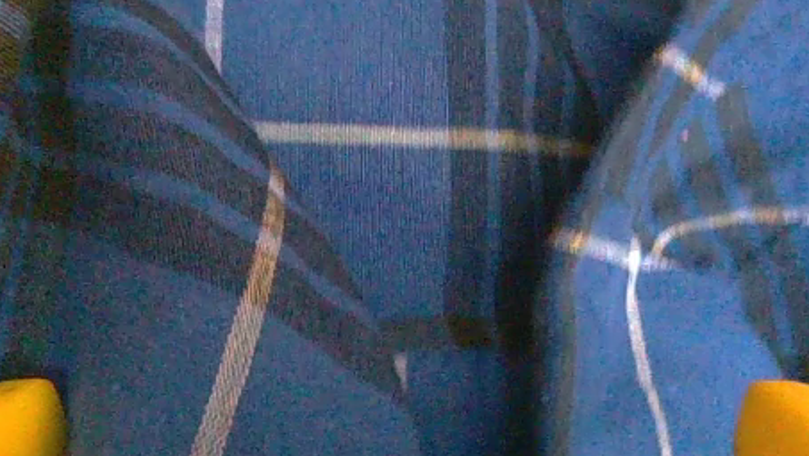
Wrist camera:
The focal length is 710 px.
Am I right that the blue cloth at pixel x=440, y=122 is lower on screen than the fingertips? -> No.
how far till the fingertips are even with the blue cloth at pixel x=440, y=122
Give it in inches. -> 2.2 in from the fingertips.
